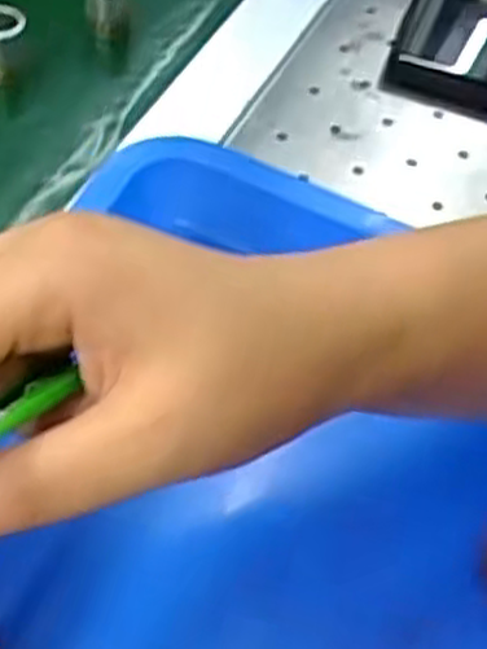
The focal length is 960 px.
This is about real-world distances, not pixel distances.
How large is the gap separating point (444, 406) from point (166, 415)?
111 millimetres

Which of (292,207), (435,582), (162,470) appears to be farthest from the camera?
(292,207)

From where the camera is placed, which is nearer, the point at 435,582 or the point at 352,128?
the point at 435,582

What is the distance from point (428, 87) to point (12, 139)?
210mm

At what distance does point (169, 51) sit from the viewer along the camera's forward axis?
0.484 meters

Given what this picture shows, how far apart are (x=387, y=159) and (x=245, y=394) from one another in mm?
265

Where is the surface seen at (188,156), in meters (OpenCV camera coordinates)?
(-0.022, -0.068, 0.382)

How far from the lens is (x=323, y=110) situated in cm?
46.5

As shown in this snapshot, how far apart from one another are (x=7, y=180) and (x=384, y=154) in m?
0.174

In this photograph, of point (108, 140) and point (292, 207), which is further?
point (108, 140)

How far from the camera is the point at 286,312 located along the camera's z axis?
222 mm

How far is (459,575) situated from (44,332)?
0.183 metres

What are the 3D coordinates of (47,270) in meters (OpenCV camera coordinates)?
(-0.042, -0.012, 0.201)

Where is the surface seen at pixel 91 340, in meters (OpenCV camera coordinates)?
(-0.033, 0.003, 0.206)

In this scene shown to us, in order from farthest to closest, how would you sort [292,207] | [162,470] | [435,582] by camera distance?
1. [292,207]
2. [435,582]
3. [162,470]

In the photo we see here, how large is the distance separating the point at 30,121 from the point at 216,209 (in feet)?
0.362

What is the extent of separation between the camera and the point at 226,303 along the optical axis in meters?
0.213

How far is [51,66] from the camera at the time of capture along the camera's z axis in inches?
18.56

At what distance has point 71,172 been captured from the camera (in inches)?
16.79

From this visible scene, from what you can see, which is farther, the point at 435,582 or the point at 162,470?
the point at 435,582

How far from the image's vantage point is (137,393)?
20.4cm

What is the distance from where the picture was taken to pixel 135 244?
8.38 inches

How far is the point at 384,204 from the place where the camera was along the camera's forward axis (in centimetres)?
44.4
